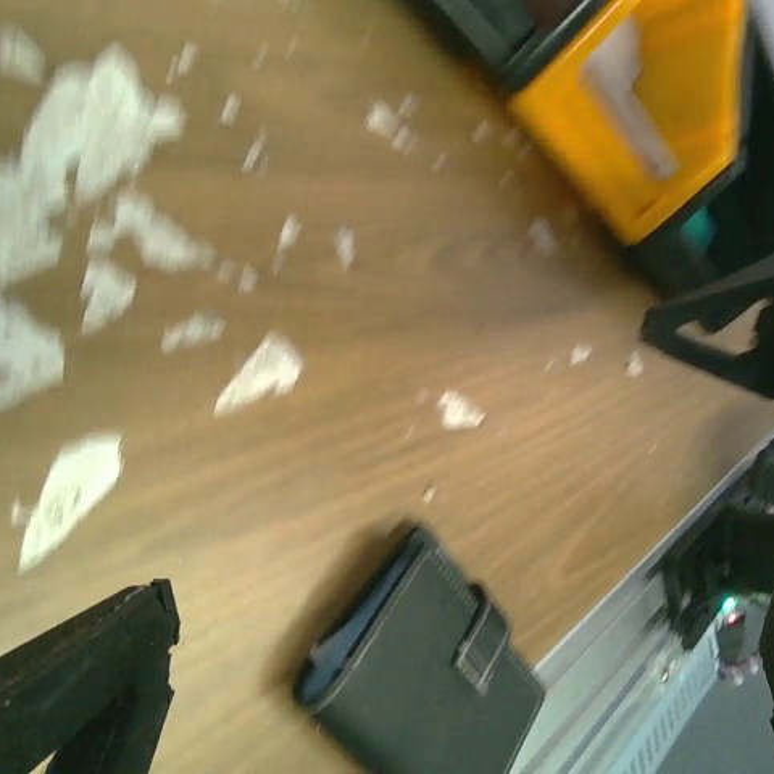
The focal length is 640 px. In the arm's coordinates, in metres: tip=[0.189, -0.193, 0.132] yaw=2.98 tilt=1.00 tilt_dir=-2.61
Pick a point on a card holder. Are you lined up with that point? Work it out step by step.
Card holder: at (418, 681)
Going straight down, the gripper lands at: (129, 557)
Offset right in the picture ≈ 0.094 m
Offset up in the picture ≈ -0.052 m
Picture right, in the arm's axes = (cos(yaw), sin(yaw)) = (cos(2.98), sin(2.98)) = (-0.987, 0.161)
Picture up, in the arm's axes = (-sin(yaw), cos(yaw)) = (-0.161, -0.987)
Move = offset right * picture right + offset up * picture up = 0.094 * (-0.987, 0.161) + (-0.052) * (-0.161, -0.987) = (-0.084, 0.066) m
Goal = tip + move = (0.189, -0.193) + (-0.084, 0.066) = (0.105, -0.127) m
Length of the move = sqrt((-0.084)^2 + 0.066^2) = 0.107 m
Lined up (within 0.02 m)? 0.107 >= 0.02, so no
